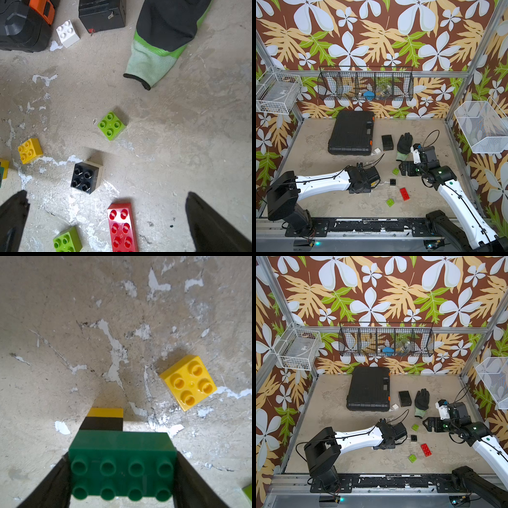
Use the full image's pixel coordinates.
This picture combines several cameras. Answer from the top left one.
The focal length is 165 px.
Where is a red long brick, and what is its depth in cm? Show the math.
Pixel: (122, 229)
Edges: (110, 231), (134, 228)
Apparent size = sqrt((134 - 110)**2 + (231 - 228)**2) = 24 px
True size ~ 3.3 cm
Distance from the camera = focal length * true size / apparent size = 165 * 3.3 / 24 = 22.7 cm
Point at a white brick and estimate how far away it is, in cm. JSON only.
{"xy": [68, 33], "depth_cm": 30.3}
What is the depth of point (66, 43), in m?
0.312
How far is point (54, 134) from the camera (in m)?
0.303
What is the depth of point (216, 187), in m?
0.215
